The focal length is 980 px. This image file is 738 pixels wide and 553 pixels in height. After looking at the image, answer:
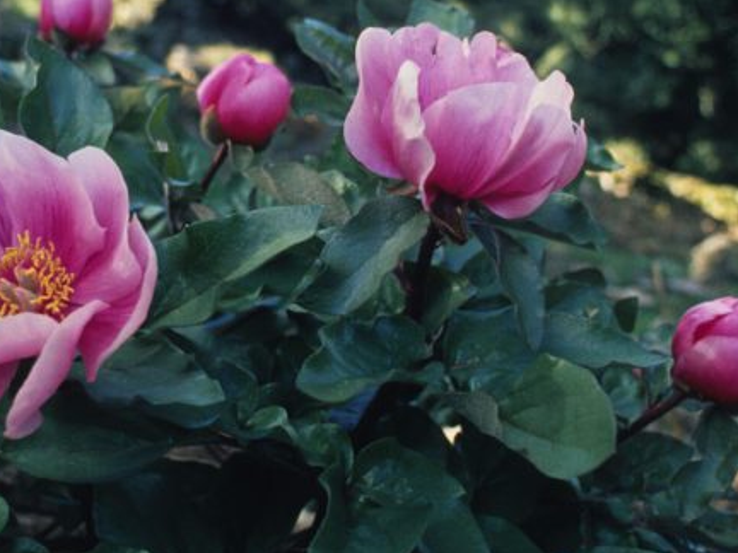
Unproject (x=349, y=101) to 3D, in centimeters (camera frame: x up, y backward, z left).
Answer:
(21, -117, 3)

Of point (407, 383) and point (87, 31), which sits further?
point (87, 31)

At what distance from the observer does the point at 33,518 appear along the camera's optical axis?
1723 millimetres

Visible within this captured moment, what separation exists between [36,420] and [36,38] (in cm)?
64

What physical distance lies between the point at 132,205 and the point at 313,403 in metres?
0.33

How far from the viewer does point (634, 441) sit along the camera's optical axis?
1118 millimetres

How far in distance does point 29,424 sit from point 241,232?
0.79ft

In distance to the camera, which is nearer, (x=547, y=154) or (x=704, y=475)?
(x=547, y=154)

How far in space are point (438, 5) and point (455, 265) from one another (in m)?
0.33

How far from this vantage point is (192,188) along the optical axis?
3.71 ft

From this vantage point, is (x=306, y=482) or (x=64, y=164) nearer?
(x=64, y=164)

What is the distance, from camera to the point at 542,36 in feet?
42.5

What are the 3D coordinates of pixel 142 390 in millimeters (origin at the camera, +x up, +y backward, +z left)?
(-88, -756, 178)

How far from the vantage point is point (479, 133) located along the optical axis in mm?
825

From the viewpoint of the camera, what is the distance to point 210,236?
2.71 feet

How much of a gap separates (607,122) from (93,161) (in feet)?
38.4

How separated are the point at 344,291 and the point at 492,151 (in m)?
0.17

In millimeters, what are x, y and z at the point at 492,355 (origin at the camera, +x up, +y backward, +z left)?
(-74, -939, -114)

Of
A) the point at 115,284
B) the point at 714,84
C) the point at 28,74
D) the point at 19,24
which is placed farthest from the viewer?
the point at 714,84

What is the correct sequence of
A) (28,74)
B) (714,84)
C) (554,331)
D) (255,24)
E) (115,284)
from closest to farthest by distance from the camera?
(115,284), (554,331), (28,74), (714,84), (255,24)

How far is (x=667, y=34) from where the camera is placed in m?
11.0

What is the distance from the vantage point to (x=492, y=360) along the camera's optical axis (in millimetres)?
935

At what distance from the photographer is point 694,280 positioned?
568cm
